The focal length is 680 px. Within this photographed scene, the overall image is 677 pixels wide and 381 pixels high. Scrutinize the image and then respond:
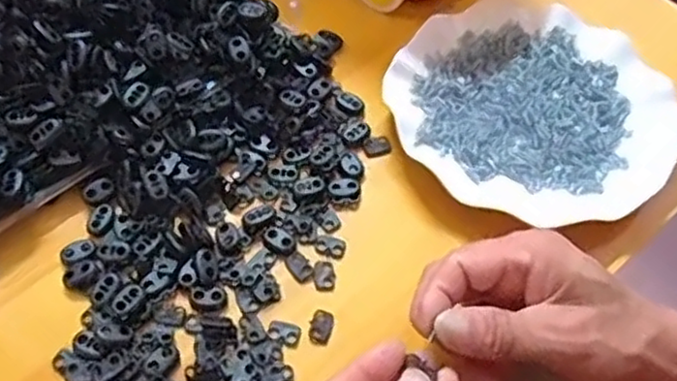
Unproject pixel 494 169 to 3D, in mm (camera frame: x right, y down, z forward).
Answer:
(99, -14, 443)

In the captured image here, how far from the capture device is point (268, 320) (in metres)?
0.39

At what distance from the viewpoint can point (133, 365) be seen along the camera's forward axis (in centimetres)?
36.2

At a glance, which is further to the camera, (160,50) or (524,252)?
(160,50)

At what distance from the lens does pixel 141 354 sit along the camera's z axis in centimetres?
36.5

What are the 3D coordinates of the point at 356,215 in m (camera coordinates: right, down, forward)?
(0.011, 0.016, 0.429)

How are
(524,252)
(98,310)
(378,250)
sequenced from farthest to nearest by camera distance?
(378,250) → (98,310) → (524,252)

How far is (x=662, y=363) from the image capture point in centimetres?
32.6

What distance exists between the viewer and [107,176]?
417 mm

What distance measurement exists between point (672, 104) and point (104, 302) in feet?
1.26

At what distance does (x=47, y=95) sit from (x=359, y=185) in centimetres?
20.4

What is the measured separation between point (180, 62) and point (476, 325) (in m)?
0.26

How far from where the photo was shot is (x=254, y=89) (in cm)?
45.4

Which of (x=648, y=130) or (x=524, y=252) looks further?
(x=648, y=130)

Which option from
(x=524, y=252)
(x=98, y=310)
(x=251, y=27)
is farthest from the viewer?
(x=251, y=27)

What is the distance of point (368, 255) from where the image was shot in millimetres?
415

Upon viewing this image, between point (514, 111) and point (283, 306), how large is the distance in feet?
0.68

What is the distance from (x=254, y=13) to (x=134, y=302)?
0.21 metres

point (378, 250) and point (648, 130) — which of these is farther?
point (648, 130)

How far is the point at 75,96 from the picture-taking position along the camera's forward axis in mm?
414

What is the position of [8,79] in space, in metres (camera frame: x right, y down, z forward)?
(-0.204, -0.069, 0.404)

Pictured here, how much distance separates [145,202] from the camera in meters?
0.41

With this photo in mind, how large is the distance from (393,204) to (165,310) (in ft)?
0.51
